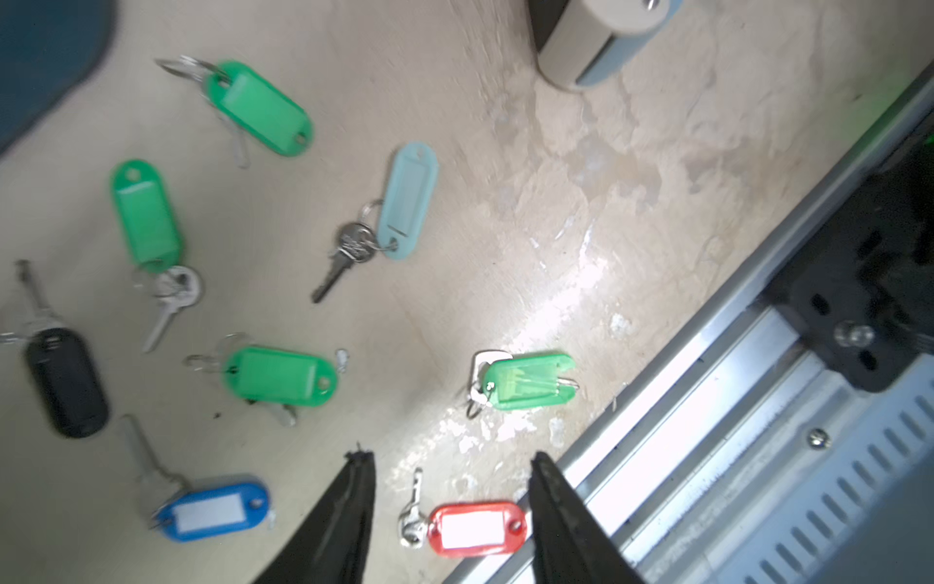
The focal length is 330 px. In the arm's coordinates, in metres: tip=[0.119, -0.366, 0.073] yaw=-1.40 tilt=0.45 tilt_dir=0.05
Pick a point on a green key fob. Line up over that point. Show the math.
Green key fob: pixel (141, 201)
Spot straight below the gripper: (446, 396)
Error right in the picture ≈ -0.130 m
Error up in the picture ≈ 0.083 m
Picture right, in the arm's axes = (cos(yaw), sin(yaw)) = (cos(-1.40), sin(-1.40)) = (0.170, -0.985)
Picture up, in the arm's axes = (-sin(yaw), cos(yaw)) = (0.985, 0.170)
Move = error right · picture right + error up · picture up = -0.130 · (0.170, -0.985) + 0.083 · (0.985, 0.170) = (0.060, 0.142) m
Goal = tip + move = (0.119, -0.366) + (0.060, 0.142) = (0.179, -0.224) m
Length of the move = √(0.060² + 0.142²) = 0.154 m
Lined up to begin with (within 0.02 m)? 0.154 ≥ 0.02, so no
